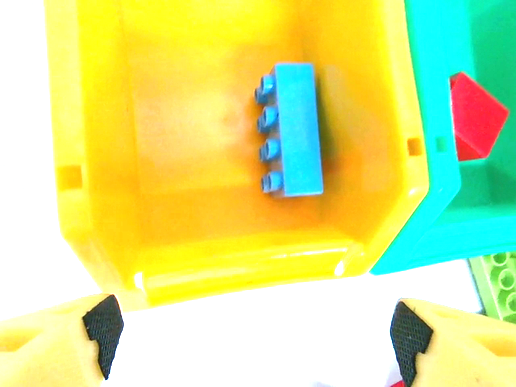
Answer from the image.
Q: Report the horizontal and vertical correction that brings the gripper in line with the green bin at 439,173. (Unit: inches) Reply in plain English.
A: 2.6 inches right and 1.2 inches up in the end effector's frame.
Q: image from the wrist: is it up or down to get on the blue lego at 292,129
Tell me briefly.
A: Go up.
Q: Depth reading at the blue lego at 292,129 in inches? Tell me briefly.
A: The camera is 6.0 inches from the blue lego at 292,129.
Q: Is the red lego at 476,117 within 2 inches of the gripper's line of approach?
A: Nope.
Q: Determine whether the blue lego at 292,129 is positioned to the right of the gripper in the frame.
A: Yep.
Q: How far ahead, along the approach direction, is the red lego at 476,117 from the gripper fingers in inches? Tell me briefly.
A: Approximately 4.0 inches.
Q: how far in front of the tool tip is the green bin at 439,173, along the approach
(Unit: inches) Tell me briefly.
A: 1.4 inches more.
